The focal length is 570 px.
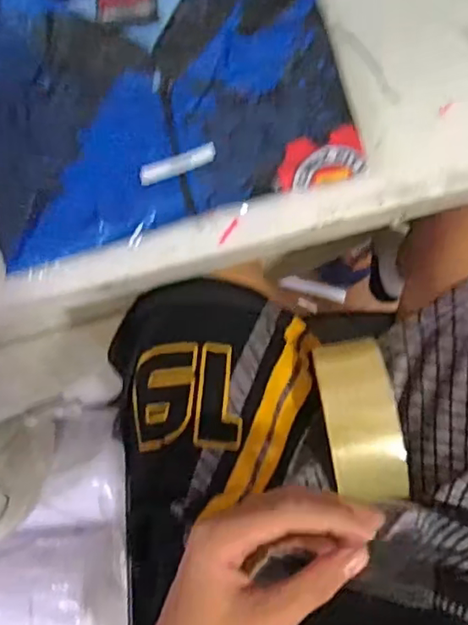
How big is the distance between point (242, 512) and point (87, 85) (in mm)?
275

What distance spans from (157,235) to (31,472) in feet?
2.44

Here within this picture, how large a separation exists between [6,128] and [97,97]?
6.2 cm

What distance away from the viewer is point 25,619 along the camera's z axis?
42.15 inches

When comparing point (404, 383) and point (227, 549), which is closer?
point (227, 549)

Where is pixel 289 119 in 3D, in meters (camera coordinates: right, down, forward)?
(0.034, -0.118, 0.348)

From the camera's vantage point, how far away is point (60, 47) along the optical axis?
370 mm

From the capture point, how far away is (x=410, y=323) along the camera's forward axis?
1.496 feet

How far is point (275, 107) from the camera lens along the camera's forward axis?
35.0 cm

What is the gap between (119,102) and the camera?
1.190 ft

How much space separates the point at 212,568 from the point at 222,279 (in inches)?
9.44

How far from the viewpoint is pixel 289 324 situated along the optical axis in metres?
0.48

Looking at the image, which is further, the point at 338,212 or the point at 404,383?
the point at 404,383

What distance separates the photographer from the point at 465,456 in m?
0.40

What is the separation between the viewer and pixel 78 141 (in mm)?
366

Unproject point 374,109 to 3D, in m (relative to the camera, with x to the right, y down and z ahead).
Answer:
(0.089, -0.128, 0.354)

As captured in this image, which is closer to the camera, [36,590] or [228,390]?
[228,390]

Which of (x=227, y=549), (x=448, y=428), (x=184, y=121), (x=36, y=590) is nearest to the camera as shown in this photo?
(x=227, y=549)

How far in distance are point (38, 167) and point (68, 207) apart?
3.4 cm

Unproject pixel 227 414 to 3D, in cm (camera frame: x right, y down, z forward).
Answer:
(-0.4, 7.3, 41.6)

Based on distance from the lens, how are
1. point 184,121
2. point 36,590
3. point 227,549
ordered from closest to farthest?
point 227,549 < point 184,121 < point 36,590

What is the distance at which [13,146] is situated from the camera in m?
0.37
